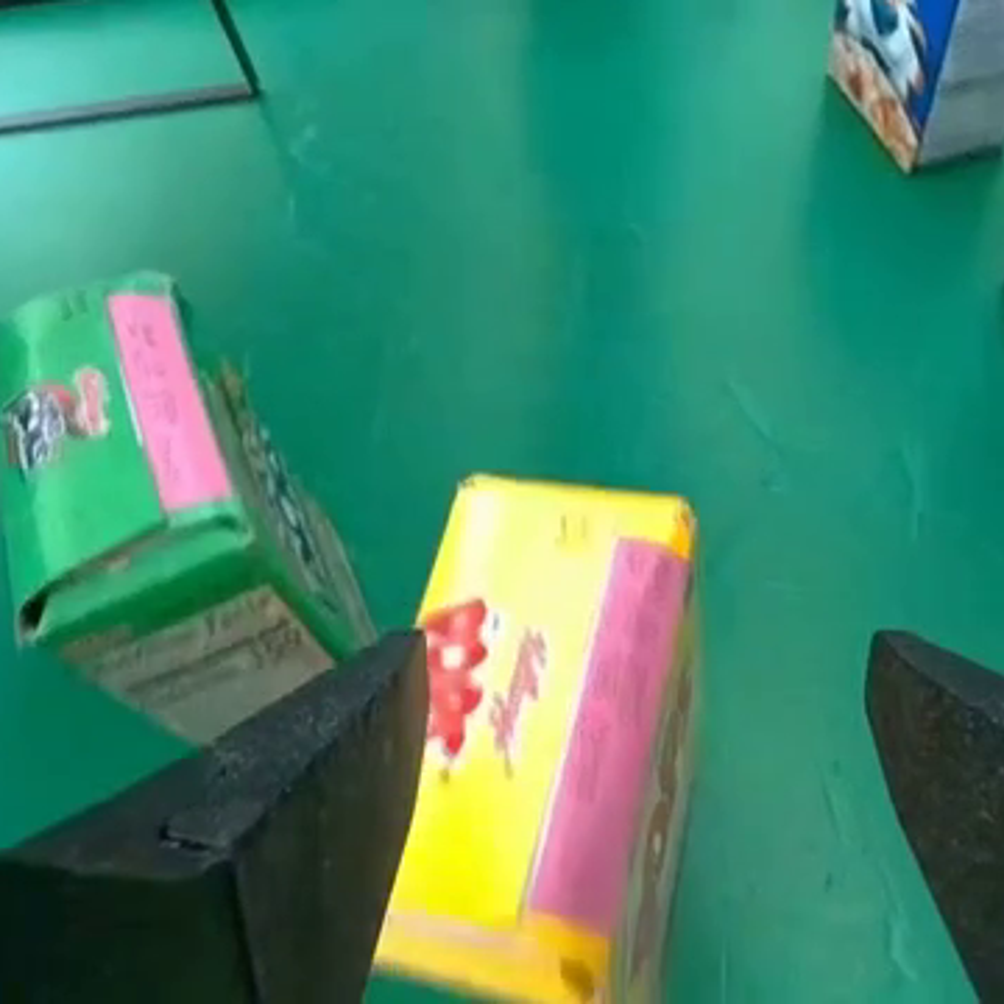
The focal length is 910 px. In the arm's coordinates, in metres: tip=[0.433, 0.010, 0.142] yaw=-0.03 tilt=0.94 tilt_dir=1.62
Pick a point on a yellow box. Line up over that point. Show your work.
Yellow box: at (539, 732)
Where the gripper would land: (656, 719)
Offset right in the picture ≈ -0.016 m
Offset up in the picture ≈ -0.003 m
Picture right, in the arm's axes = (cos(yaw), sin(yaw)) = (cos(-0.03), sin(-0.03)) = (1.000, -0.030)
Picture up, in the arm's axes = (-sin(yaw), cos(yaw)) = (0.030, 1.000)
Move = offset right × picture right + offset up × picture up = -0.016 × (1.000, -0.030) + (-0.003) × (0.030, 1.000) = (-0.016, -0.003) m
Target = tip + move = (0.433, 0.010) + (-0.016, -0.003) = (0.417, 0.007) m
Length of the move = √((-0.016)² + (-0.003)²) = 0.016 m
Lined up before moving (within 0.02 m)? 0.016 < 0.02, so yes
